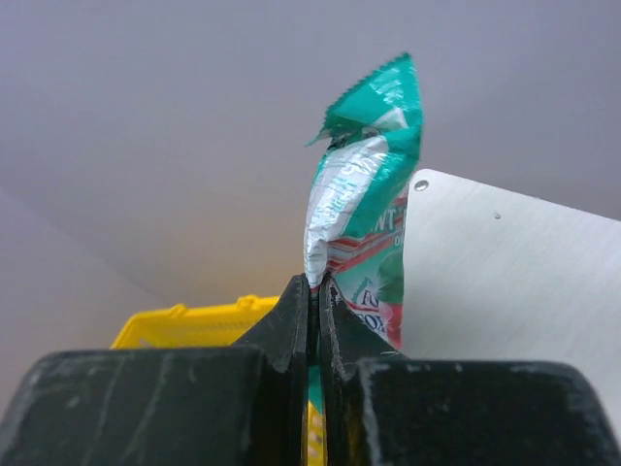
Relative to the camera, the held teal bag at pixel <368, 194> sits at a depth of 12 cm.
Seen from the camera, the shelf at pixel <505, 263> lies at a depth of 24 cm.
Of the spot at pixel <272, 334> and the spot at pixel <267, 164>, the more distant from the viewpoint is the spot at pixel <267, 164>.
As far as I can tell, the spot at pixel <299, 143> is 40 cm from the camera.
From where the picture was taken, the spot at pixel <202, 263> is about 65 cm away.
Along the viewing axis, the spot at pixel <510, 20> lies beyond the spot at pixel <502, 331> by 6 cm.
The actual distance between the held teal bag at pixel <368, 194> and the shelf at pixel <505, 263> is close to 16 cm.
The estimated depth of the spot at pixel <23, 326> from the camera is 61 cm.
